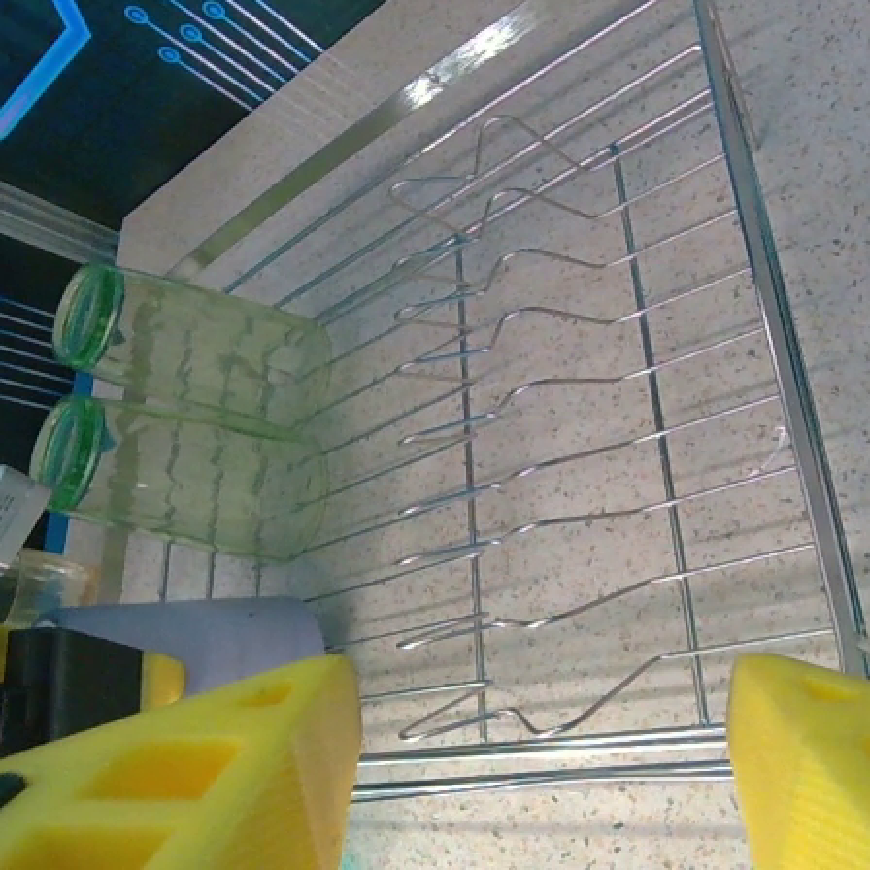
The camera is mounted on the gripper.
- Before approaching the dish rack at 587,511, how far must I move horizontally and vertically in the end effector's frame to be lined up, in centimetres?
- 2.5 centimetres to the right, 13.5 centimetres down
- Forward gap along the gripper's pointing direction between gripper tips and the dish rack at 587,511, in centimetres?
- 24.2 centimetres
